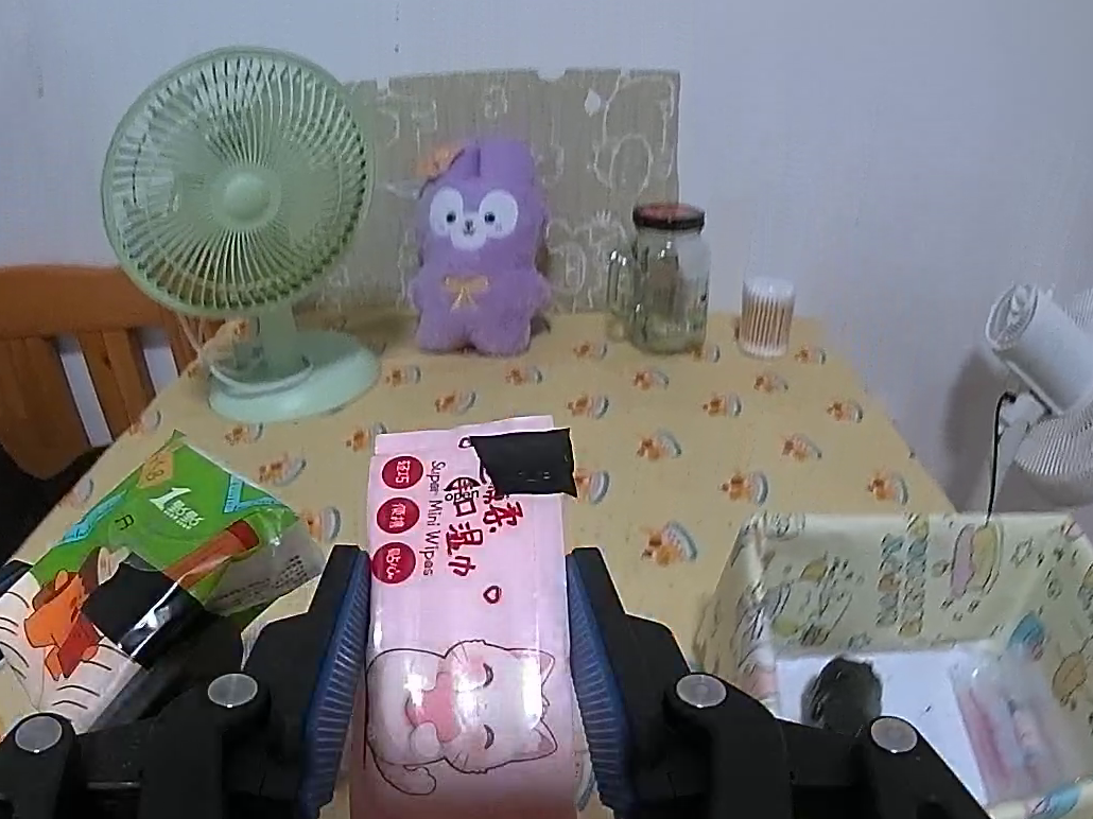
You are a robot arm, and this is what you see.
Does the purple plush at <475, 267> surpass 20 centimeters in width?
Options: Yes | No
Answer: No
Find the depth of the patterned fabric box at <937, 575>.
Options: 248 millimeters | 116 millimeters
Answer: 248 millimeters
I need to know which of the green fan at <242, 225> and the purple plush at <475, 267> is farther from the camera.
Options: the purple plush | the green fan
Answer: the purple plush
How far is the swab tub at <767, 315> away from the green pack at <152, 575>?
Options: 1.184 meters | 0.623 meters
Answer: 0.623 meters
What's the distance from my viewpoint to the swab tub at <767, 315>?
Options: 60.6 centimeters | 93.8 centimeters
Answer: 60.6 centimeters
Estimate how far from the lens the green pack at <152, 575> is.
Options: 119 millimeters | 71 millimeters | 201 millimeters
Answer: 119 millimeters
